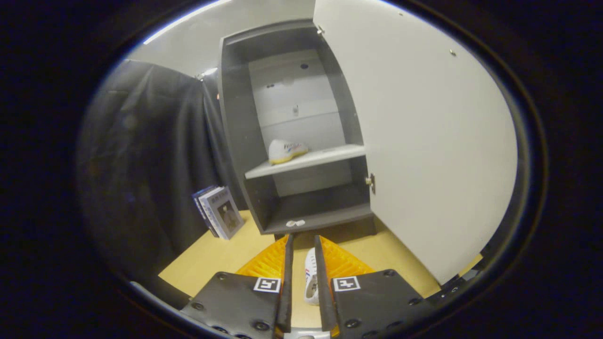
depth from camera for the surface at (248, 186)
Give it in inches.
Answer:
15.8
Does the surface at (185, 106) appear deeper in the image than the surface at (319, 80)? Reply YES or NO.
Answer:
YES
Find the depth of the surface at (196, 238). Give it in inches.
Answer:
24.8
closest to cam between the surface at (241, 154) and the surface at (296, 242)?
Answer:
surface at (241, 154)
